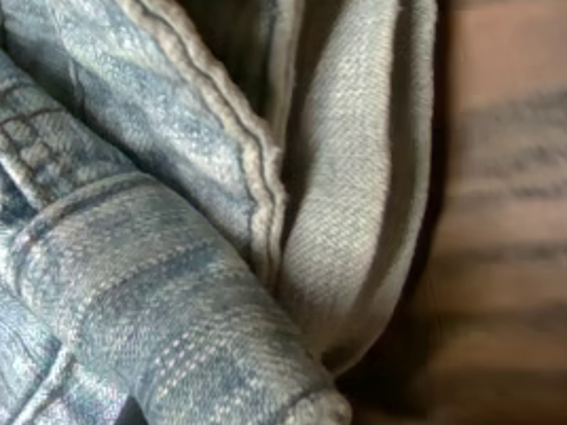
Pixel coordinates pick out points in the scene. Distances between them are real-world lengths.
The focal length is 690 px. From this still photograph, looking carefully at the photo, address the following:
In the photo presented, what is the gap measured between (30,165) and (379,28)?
5.7 cm

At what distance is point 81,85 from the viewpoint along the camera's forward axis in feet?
0.365

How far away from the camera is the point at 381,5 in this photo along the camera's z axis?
9.3 cm

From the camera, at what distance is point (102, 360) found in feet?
0.304

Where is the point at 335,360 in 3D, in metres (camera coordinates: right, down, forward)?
(0.007, 0.022, 0.104)

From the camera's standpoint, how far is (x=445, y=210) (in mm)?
97

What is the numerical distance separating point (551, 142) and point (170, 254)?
0.168 ft

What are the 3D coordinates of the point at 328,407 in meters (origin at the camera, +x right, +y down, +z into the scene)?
(0.005, 0.022, 0.079)

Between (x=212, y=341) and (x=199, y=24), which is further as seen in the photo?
(x=199, y=24)

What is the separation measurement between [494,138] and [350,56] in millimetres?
23

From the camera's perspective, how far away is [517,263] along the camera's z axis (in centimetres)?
9.2

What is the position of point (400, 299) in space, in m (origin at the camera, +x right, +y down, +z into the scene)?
(0.017, 0.013, 0.104)

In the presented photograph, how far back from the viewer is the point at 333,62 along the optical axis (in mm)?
99

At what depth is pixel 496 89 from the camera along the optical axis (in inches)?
3.55

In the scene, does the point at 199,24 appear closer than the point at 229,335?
No

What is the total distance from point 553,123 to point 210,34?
0.166ft

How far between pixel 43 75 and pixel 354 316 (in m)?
0.066

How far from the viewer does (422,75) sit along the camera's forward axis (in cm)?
9.4

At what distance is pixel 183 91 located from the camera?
0.332ft
